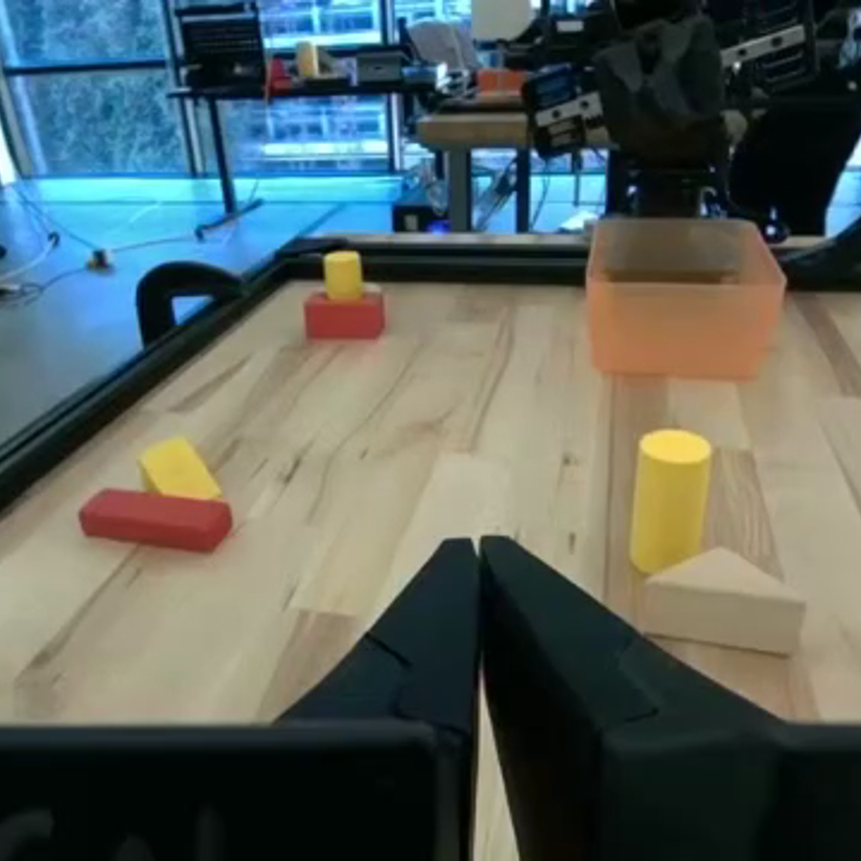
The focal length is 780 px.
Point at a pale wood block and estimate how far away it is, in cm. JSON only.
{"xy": [716, 601], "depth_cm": 30.0}
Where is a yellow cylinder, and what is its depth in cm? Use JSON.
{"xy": [673, 450], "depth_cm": 32.9}
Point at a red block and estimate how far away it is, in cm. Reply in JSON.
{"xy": [142, 517], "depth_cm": 39.2}
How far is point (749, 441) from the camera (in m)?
0.454
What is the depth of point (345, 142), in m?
4.720
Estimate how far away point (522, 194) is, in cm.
293.3
